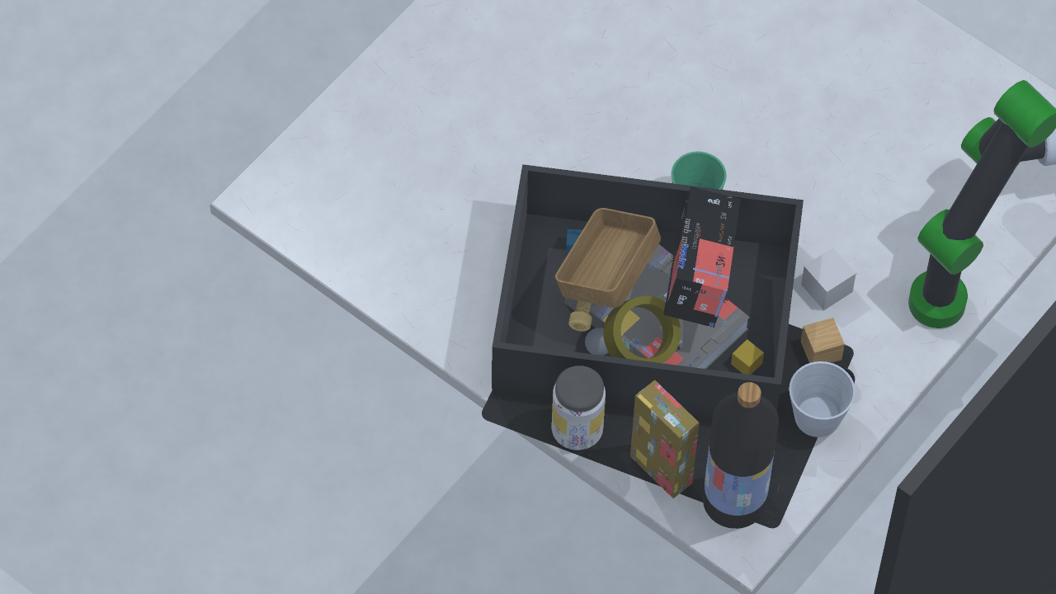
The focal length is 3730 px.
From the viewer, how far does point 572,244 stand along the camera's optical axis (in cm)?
531.8

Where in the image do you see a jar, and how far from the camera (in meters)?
(578, 407), 5.080 meters

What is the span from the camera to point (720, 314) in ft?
17.241

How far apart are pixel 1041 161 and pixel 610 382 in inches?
27.74

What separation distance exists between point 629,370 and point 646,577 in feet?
3.376

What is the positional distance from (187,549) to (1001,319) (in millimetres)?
1435

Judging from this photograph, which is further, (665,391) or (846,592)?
(846,592)

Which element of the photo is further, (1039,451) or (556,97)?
(556,97)

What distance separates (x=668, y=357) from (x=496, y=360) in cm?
23.9

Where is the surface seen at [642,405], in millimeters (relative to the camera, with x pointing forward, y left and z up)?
(5030, -154, -146)

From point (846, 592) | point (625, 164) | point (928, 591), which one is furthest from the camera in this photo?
point (846, 592)

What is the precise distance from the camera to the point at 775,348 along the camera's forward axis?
17.287 ft

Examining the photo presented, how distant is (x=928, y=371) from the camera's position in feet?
17.250

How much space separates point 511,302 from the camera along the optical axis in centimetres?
527.2

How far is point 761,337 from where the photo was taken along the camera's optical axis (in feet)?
17.314

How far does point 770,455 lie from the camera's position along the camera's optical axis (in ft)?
16.340

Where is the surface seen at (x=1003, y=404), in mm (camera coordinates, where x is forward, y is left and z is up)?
(4680, -597, -135)

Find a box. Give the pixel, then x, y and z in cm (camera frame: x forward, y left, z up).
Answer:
(702, 256), at (515.0, -24.1, 5.5)

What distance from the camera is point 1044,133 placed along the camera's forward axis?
5000 millimetres
